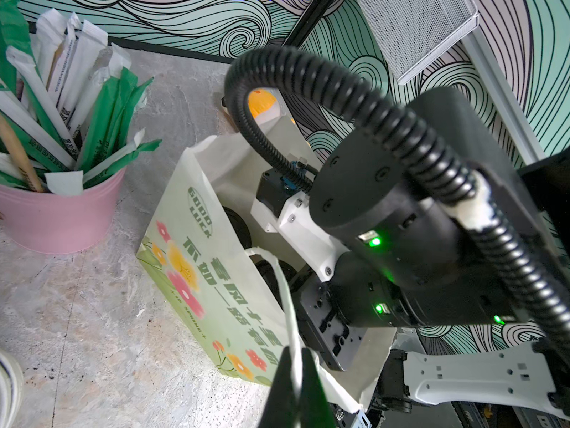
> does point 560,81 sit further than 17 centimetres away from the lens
yep
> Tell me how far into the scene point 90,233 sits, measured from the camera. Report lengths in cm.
That's 28.9 centimetres.
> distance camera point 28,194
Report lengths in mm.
Estimated at 187 millimetres.
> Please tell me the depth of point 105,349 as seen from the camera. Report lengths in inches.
The camera is 11.6 inches from point 105,349.
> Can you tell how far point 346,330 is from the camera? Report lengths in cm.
Estimated at 18.0 centimetres.
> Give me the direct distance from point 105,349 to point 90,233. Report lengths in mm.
132 millimetres
